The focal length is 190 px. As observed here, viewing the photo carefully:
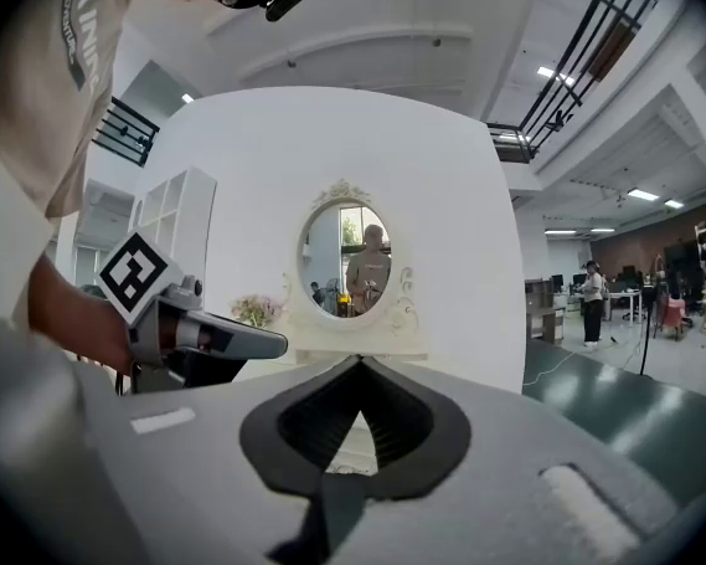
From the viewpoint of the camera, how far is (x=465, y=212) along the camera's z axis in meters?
0.78

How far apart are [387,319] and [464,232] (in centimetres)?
54.4

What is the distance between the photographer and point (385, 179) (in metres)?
0.85

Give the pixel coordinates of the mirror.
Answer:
(345,257)

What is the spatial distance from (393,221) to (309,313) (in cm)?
58.1

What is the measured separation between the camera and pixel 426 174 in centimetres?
81.6

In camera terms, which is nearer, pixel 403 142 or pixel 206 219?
pixel 403 142

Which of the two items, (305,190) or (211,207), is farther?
(211,207)

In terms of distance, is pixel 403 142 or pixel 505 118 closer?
pixel 403 142

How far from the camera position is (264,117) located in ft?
3.49

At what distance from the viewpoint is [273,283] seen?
972 millimetres

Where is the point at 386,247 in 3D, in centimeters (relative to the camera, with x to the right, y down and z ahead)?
(15.2, -15.7, 83.0)

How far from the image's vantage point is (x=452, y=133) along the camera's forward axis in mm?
792

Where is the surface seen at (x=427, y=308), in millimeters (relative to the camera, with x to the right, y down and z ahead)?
(334, 121, 808)

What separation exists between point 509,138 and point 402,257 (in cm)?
340.9

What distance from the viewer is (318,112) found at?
3.137 feet

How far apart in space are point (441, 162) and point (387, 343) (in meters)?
0.94

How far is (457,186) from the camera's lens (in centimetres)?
78.8
